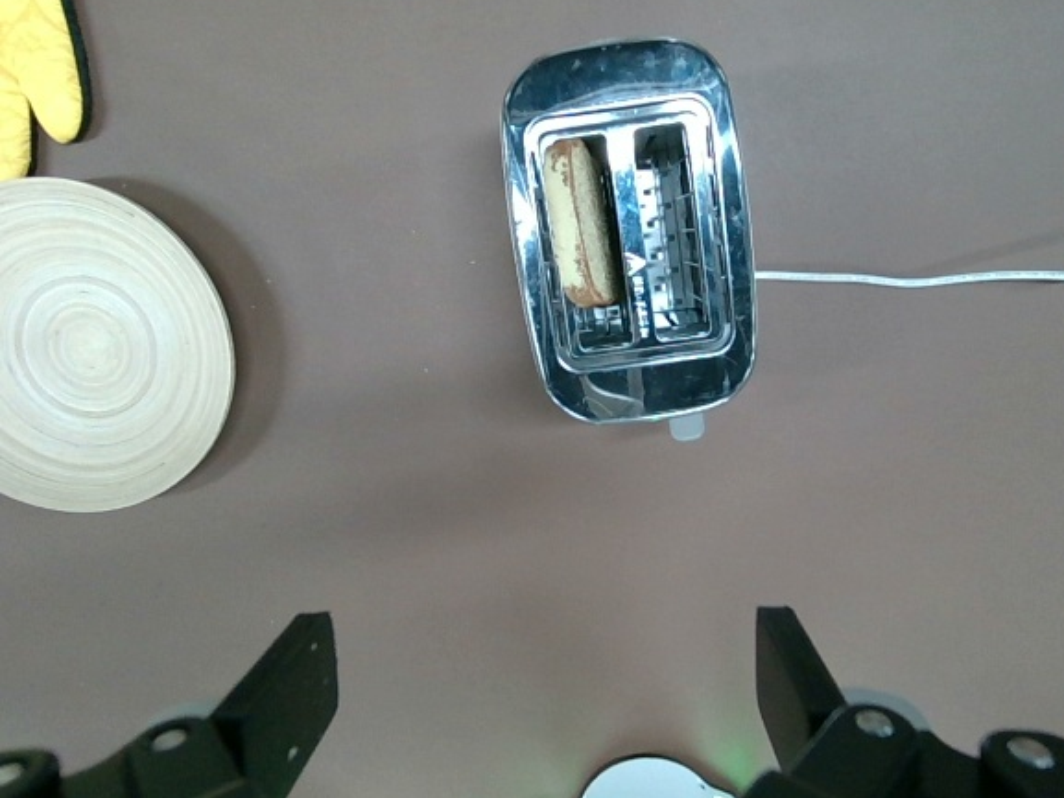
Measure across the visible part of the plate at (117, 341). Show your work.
Actual size ~ 28.5 cm
Opposite edges: (117, 196), (117, 507)
Apparent size = 507 - 196 = 311 px
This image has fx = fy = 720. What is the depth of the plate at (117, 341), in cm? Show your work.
Distance from the camera = focal length * actual size / apparent size = 720 * 28.5 / 311 = 66.0 cm
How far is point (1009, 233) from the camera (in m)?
0.64
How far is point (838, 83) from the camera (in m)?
0.62
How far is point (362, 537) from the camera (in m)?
0.70
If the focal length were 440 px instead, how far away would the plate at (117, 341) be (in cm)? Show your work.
Distance from the camera = focal length * actual size / apparent size = 440 * 28.5 / 311 = 40.3 cm
